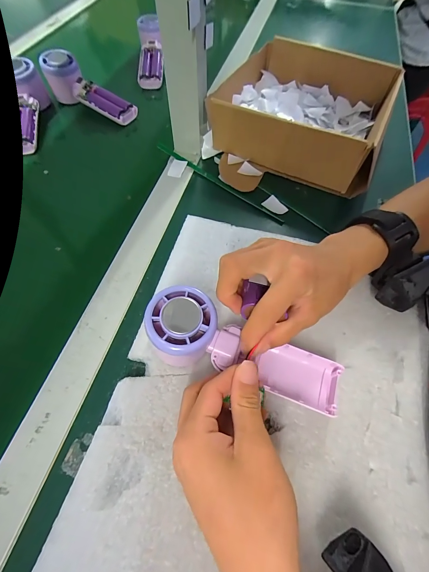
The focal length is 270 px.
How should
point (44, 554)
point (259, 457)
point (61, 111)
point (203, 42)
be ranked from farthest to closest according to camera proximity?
point (61, 111)
point (203, 42)
point (44, 554)
point (259, 457)

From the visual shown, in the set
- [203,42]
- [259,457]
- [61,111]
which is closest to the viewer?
[259,457]

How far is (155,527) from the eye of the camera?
192 mm

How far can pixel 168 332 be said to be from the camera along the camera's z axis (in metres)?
0.204

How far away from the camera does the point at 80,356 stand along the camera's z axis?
25.8 cm

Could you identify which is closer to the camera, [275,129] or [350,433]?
[350,433]

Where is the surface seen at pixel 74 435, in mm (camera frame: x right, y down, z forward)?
(-117, 125, 227)

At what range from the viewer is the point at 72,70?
0.423m

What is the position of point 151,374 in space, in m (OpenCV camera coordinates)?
(-0.056, 0.078, 0.240)

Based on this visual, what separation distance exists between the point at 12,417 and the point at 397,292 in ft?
2.150

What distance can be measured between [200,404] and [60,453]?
5.38 inches

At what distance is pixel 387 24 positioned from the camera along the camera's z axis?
29.47 inches

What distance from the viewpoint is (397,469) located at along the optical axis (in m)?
0.207

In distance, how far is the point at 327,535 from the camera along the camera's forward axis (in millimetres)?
189

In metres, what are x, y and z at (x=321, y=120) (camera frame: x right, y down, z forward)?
(0.161, -0.250, 0.411)

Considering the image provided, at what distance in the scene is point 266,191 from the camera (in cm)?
36.4

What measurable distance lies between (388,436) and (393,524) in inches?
2.21

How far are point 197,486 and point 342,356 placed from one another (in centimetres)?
17.0

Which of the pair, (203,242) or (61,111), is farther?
(61,111)

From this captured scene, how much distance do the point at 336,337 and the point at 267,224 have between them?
15.1 centimetres

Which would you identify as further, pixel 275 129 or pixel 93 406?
pixel 275 129

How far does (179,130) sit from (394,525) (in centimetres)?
45.9

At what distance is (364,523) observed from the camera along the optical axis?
0.192 m
